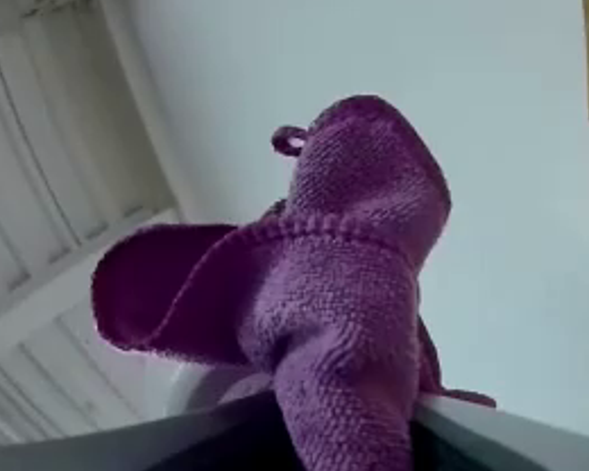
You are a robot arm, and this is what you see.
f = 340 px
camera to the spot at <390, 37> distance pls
0.690 meters

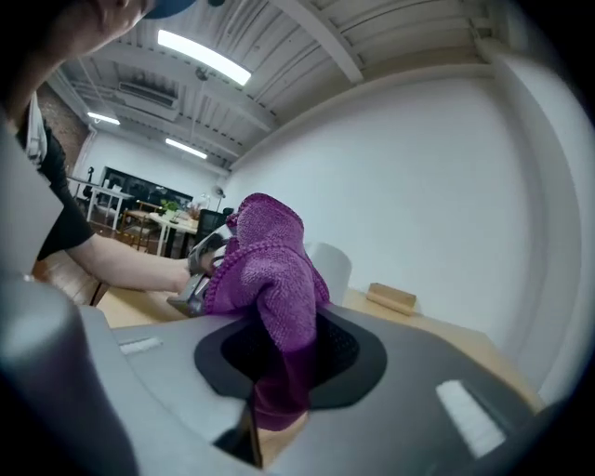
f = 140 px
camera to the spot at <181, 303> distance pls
0.128 meters

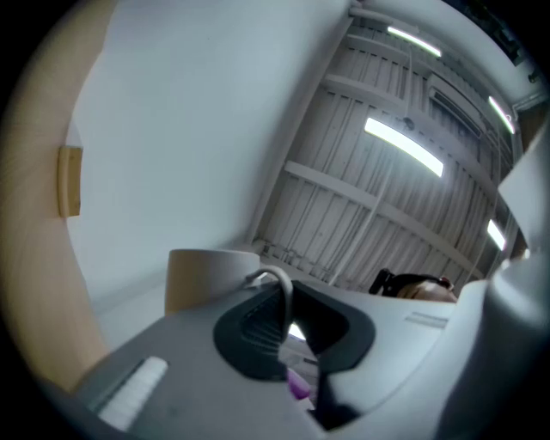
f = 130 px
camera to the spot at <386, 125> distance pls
0.977 meters

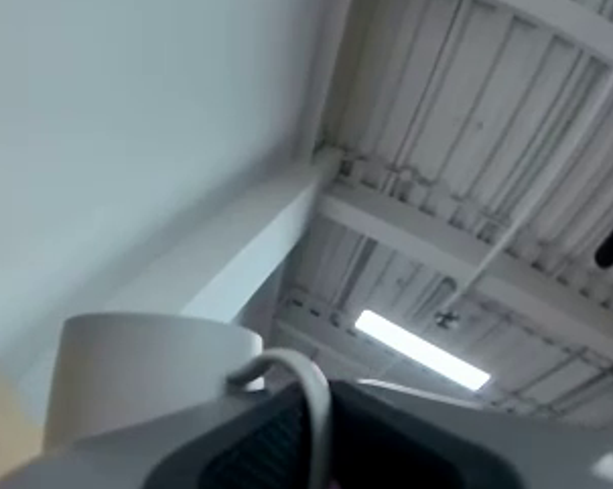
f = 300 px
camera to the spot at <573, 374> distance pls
1.912 meters

